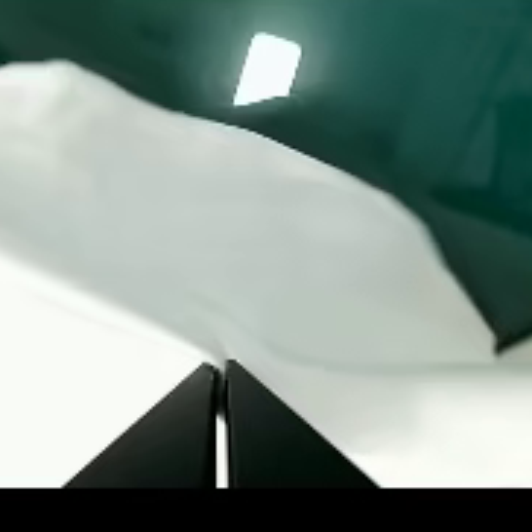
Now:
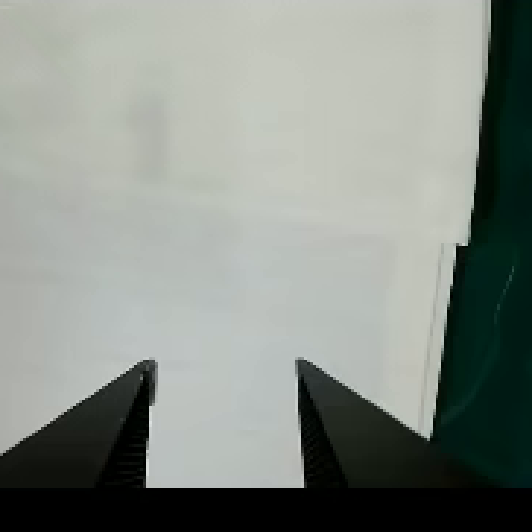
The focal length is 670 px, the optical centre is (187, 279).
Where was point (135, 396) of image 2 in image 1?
on the gripper
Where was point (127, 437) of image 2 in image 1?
on the gripper
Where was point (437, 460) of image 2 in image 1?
on the gripper
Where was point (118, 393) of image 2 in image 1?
on the gripper
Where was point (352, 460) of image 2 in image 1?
on the gripper
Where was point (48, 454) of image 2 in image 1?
on the gripper
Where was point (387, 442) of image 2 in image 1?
on the gripper
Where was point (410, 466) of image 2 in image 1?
on the gripper
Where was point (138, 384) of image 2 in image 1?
on the gripper
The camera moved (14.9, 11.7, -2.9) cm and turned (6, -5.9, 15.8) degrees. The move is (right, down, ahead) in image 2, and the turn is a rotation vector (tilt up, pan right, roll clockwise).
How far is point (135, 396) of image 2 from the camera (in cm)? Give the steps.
Match in image 1: it moves with the camera, so can't triangulate
Depth by eye: about 14.5 cm
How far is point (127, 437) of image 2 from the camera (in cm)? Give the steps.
Match in image 1: it moves with the camera, so can't triangulate
Depth by eye: about 13.9 cm
